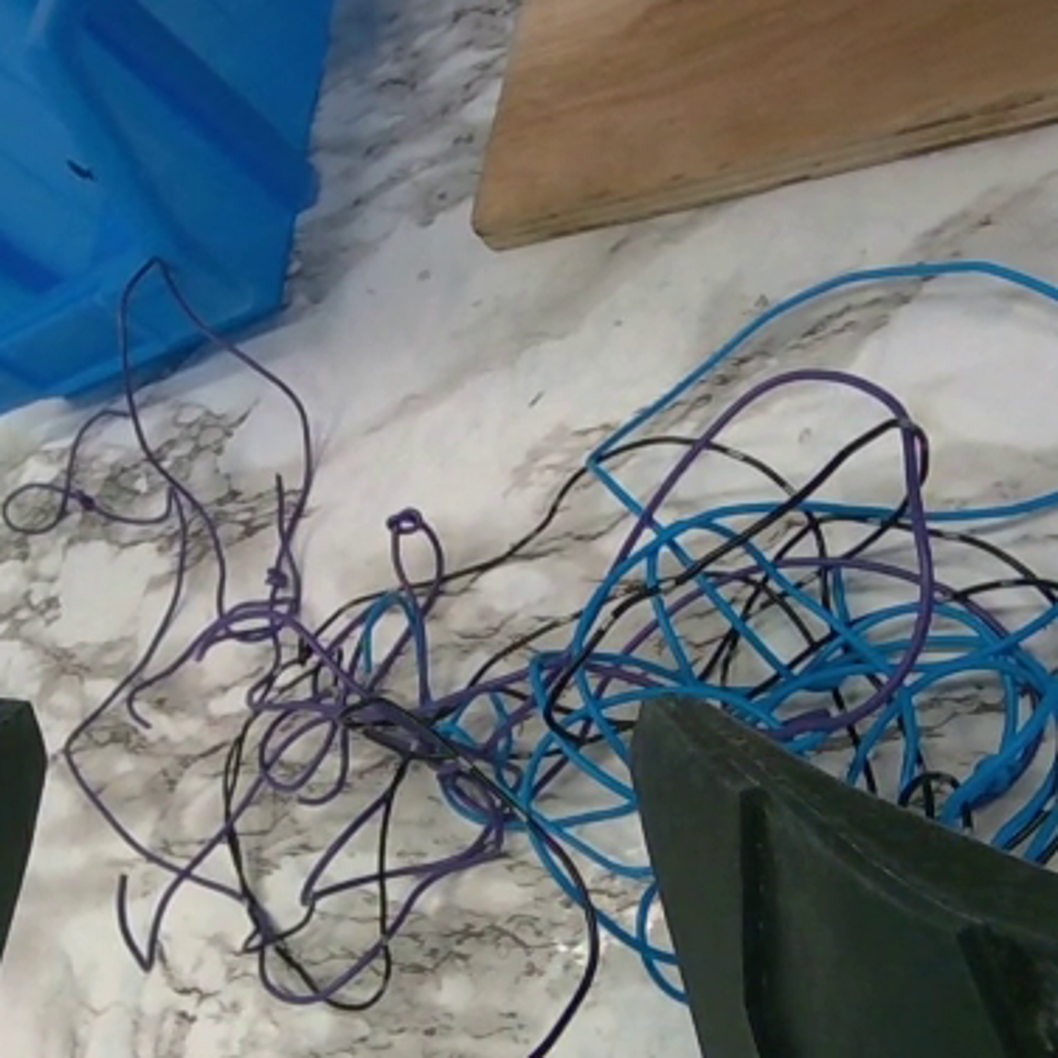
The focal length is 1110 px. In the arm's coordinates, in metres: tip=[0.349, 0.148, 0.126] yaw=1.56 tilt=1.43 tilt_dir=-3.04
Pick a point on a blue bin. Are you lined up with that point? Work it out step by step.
Blue bin: at (80, 102)
Spot straight below the gripper: (684, 885)
Error right in the picture ≈ -0.100 m
Error up in the picture ≈ 0.218 m
Picture right, in the arm's axes = (cos(yaw), sin(yaw)) = (cos(1.56), sin(1.56)) = (0.011, 1.000)
Picture up, in the arm's axes = (-sin(yaw), cos(yaw)) = (-1.000, 0.011)
Move = error right × picture right + error up × picture up = -0.100 × (0.011, 1.000) + 0.218 × (-1.000, 0.011) = (-0.219, -0.098) m
Target = tip + move = (0.349, 0.148) + (-0.219, -0.098) = (0.130, 0.050) m
Distance to move = √((-0.219)² + (-0.098)²) = 0.240 m
Lined up (within 0.02 m)? 0.240 ≥ 0.02, so no
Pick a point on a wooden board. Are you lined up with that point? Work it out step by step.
Wooden board: at (713, 46)
Spot straight below the gripper: (684, 885)
Error right in the picture ≈ 0.051 m
Error up in the picture ≈ 0.203 m
Picture right, in the arm's axes = (cos(yaw), sin(yaw)) = (cos(1.56), sin(1.56)) = (0.011, 1.000)
Picture up, in the arm's axes = (-sin(yaw), cos(yaw)) = (-1.000, 0.011)
Move = error right × picture right + error up × picture up = 0.051 × (0.011, 1.000) + 0.203 × (-1.000, 0.011) = (-0.202, 0.053) m
Target = tip + move = (0.349, 0.148) + (-0.202, 0.053) = (0.147, 0.201) m
Distance to move = √((-0.202)² + 0.053²) = 0.209 m
Lined up (within 0.02 m)? 0.209 ≥ 0.02, so no
